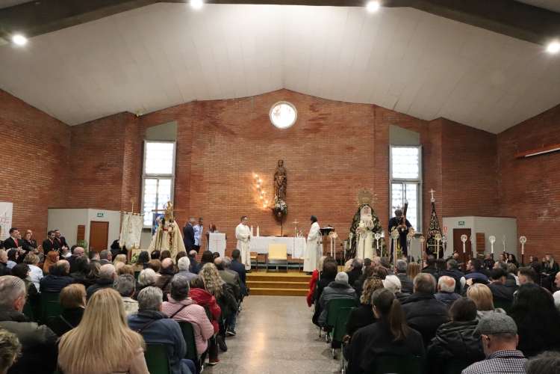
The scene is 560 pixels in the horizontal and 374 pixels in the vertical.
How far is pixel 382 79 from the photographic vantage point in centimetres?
1473

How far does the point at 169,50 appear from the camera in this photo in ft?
43.2

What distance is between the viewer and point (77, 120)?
52.1 ft

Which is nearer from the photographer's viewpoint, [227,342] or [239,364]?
[239,364]

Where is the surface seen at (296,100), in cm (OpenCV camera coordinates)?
(60, -306, 1728)

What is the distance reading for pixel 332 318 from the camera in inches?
240

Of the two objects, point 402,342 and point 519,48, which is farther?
point 519,48

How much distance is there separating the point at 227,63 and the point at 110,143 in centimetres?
487

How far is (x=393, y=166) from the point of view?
16828 mm

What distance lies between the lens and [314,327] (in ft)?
27.8

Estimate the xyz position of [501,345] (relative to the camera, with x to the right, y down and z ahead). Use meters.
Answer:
(1.19, 0.85, 2.61)

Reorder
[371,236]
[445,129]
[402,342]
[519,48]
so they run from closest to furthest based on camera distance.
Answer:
[402,342], [519,48], [371,236], [445,129]

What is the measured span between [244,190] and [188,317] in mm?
12537

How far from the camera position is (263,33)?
13.7 m

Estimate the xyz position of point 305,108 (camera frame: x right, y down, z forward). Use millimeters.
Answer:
(911, -2758, 17234)

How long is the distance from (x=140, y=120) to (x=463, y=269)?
11.6 metres

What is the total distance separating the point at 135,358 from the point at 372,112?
49.1 feet

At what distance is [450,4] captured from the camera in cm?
986

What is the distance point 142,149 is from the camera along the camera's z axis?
55.2 feet

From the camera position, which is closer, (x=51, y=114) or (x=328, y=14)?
(x=328, y=14)

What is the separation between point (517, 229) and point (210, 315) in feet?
41.8

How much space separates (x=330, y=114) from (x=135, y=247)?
7883mm

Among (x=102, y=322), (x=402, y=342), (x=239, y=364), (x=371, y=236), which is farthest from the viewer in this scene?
(x=371, y=236)
